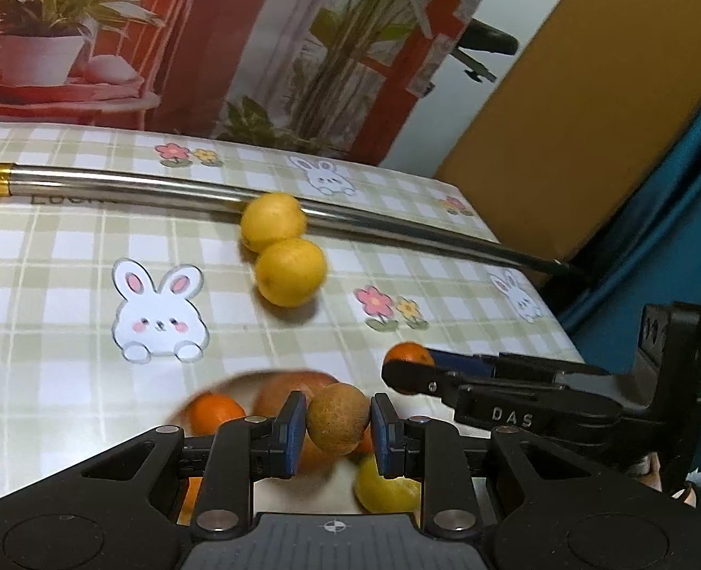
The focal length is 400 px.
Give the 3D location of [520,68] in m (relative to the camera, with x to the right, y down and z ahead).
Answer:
(0.293, -0.372, 0.570)

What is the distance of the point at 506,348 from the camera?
42.8 cm

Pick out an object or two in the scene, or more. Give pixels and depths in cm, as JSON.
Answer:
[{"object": "counter", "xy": [47, 331], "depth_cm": 20.4}, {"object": "small brown fruit", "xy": [338, 418], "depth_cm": 12.6}]

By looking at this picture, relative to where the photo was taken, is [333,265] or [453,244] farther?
[453,244]

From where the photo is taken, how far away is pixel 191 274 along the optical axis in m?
0.298

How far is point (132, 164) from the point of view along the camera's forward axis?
0.351 metres

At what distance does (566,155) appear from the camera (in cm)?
59.3

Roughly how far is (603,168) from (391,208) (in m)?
0.400

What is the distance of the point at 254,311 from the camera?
0.305 meters

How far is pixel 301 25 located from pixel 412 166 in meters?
0.677

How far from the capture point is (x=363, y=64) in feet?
2.084

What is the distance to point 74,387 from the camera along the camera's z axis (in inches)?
7.59

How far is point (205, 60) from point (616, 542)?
26.14 inches

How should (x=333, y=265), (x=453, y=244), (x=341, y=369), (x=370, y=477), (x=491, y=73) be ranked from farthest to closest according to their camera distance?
(x=491, y=73) → (x=453, y=244) → (x=333, y=265) → (x=341, y=369) → (x=370, y=477)

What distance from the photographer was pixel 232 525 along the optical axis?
57 millimetres

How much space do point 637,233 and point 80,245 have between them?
802mm

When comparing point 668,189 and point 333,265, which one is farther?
point 668,189

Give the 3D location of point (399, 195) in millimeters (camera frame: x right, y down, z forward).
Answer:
(69, -126, 558)
